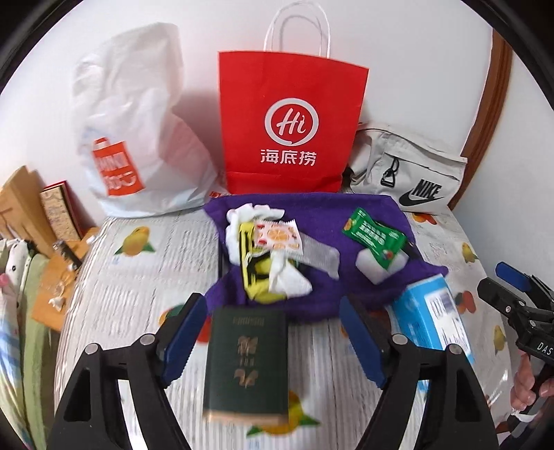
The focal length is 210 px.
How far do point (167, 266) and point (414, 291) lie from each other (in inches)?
14.09

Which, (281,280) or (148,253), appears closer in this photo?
(281,280)

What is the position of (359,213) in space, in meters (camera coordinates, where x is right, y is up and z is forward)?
(0.147, 0.045, 0.342)

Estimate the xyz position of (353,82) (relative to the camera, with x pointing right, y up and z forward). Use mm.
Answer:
(123, 242, 242)

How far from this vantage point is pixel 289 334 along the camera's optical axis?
0.252m

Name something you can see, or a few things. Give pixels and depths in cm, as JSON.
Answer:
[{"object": "orange-print sachet", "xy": [277, 237], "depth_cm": 27.7}, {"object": "white pack", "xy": [377, 268], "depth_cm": 28.2}, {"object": "dark green booklet", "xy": [248, 360], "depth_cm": 17.4}, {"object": "green sachet", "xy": [372, 237], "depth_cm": 30.6}, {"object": "purple towel", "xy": [312, 211], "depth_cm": 38.7}, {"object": "red paper bag", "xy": [291, 128], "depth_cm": 30.7}]

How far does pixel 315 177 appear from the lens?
381mm

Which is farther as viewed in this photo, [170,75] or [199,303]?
[170,75]

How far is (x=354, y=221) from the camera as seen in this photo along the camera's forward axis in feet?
1.137

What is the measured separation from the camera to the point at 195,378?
20.3cm

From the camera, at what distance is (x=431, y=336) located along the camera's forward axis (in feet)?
0.638

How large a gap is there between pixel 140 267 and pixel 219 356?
0.207 m

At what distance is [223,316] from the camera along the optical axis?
20.1cm

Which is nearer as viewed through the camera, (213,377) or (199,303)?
(199,303)

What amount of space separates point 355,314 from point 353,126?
0.325 meters

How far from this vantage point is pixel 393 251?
0.264 m

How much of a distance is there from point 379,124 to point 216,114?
1.058 ft

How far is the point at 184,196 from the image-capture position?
13.21 inches
